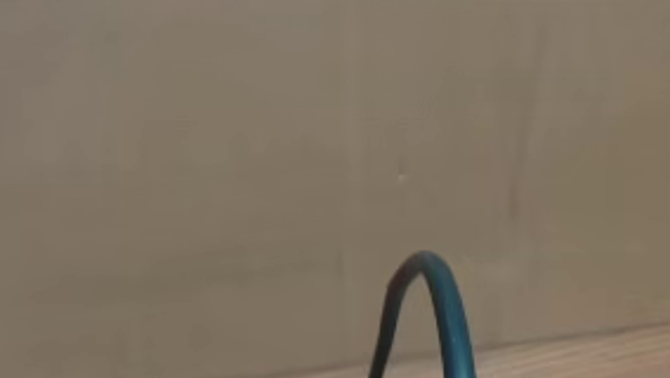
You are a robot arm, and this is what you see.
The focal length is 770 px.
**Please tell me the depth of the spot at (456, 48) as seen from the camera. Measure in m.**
0.525 metres.

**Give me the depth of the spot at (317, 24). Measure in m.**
0.506 metres.

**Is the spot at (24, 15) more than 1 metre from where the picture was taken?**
No.

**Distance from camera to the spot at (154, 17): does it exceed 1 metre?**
No.

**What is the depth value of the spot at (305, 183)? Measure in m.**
0.586 metres.

